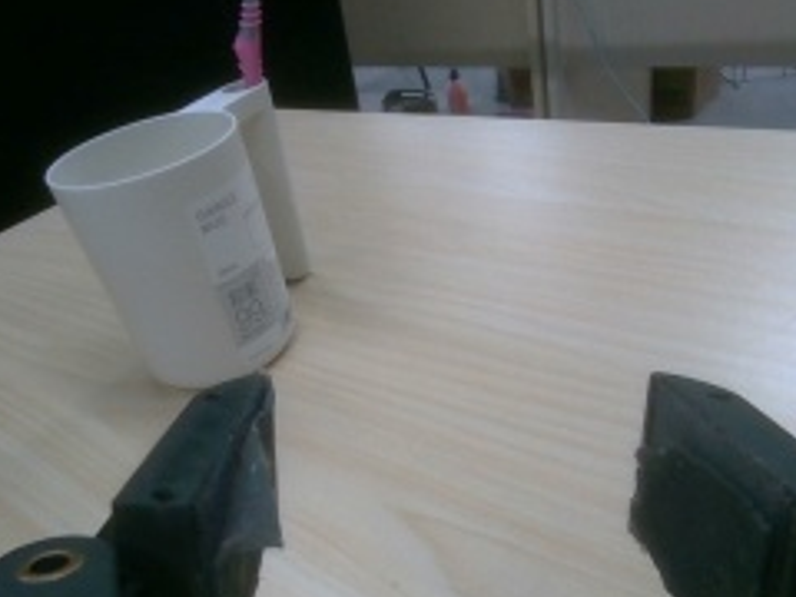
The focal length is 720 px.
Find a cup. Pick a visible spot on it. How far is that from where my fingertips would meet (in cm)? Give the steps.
Where the fingertips would meet: at (450, 419), depth ≈ 11.2 cm
Cup: at (154, 187), depth ≈ 25.2 cm
Ahead = object depth − fingertip depth = 25.2 − 11.2 = 14.0 cm
Right of the fingertips ≈ -9.2 cm
Down from the fingertips ≈ -7.3 cm
Distance = √(ahead² + right² + down²) = √(14.0² + (-9.2)² + (-7.3)²) = 18.3 cm
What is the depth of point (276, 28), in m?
1.187
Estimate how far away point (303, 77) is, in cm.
126.2
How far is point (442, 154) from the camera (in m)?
0.481
